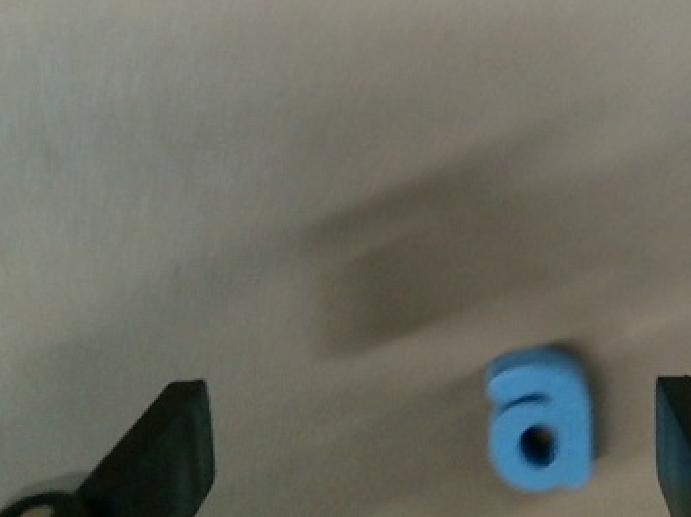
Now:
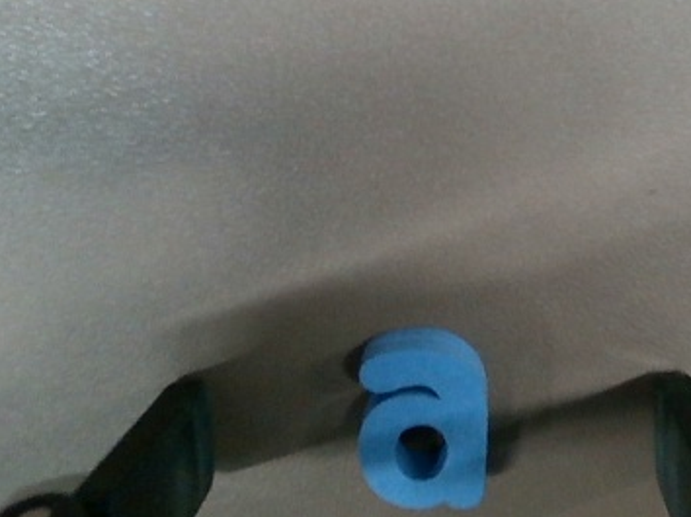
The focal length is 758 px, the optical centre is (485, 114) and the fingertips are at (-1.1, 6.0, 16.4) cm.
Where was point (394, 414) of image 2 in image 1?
[516, 419]
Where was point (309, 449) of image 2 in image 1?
[448, 451]
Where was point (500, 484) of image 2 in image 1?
[604, 466]
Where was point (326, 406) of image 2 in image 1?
[462, 416]
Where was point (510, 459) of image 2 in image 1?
[610, 445]
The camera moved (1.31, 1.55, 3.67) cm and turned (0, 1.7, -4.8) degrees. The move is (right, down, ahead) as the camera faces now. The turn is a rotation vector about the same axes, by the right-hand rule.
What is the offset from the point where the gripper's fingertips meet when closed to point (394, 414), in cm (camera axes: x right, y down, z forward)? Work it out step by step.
In image 1: (516, 419)
Lens distortion: small
Corrected for the turn = (516, 419) rotated by (0, -1.7, 4.8) degrees = (468, 419)
Disparity in x = 468 - 394 = 74 px
Pixels from centre = 468 - 485 = -17 px
Depth = (focal length · move right - pixels from centre · move ahead) / disparity = (758 · 1.31 - (-17) · 3.67) / 74 = (992.98 - (-62.39)) / 74 = 1055.37 / 74 = 14.3 cm
Right of the camera = (x - centre x) · depth / focal length = (394 - 485) · 14.3 / 758 = -1.7 cm
Down from the camera = (y - centre y) · depth / focal length = (414 - 114) · 14.3 / 758 = 5.7 cm
From the fingertips = (right, down, depth) - fingertips = (-1.7, 5.7, 14.3) - (-1.1, 6.0, 16.4) = (-0.6, -0.3, -2.1) cm
Between the fingers? yes
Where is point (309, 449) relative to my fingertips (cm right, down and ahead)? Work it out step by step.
In image 1: (448, 451)
Lens distortion: small
Corrected for the turn = (448, 451) rotated by (0, -1.7, 4.8) degrees = (397, 447)
Disparity in x = 397 - 309 = 88 px
Pixels from centre = 397 - 485 = -88 px
Depth = (focal length · move right - pixels from centre · move ahead) / disparity = (758 · 1.31 - (-88) · 3.67) / 88 = (992.98 - (-322.96)) / 88 = 1315.94 / 88 = 15.0 cm
Right of the camera = (x - centre x) · depth / focal length = (309 - 485) · 15.0 / 758 = -3.5 cm
Down from the camera = (y - centre y) · depth / focal length = (449 - 114) · 15.0 / 758 = 6.6 cm
From the fingertips = (right, down, depth) - fingertips = (-3.5, 6.6, 15.0) - (-1.1, 6.0, 16.4) = (-2.4, 0.6, -1.4) cm
Between the fingers? maybe
